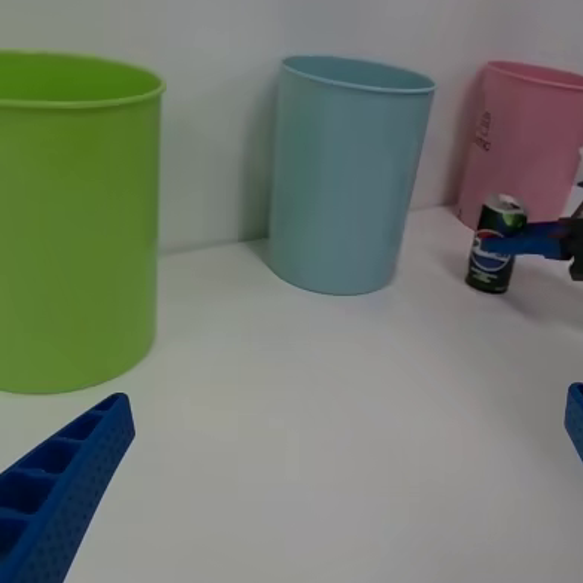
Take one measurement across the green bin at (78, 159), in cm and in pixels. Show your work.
Real size ≈ 24.7 cm
Edges: (82, 57), (82, 387)
Apparent size = 387 − 57 = 330 px
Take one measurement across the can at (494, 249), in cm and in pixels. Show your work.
Real size ≈ 10.4 cm
Edges: (483, 291), (509, 196)
Apparent size = √((509 − 483)² + (291 − 196)²) = 98 px
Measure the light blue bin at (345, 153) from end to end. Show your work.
Real size ≈ 24.6 cm
Edges: (315, 291), (361, 62)
Apparent size = √((361 − 315)² + (291 − 62)²) = 234 px
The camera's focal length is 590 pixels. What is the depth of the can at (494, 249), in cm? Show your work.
Depth = focal length × real size / apparent size = 590 × 10.4 / 98 = 62.6 cm
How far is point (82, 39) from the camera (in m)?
0.477
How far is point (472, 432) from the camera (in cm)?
42.1
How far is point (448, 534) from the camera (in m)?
0.343
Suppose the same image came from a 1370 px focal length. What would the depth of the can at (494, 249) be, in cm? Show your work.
Depth = focal length × real size / apparent size = 1370 × 10.4 / 98 = 145.4 cm
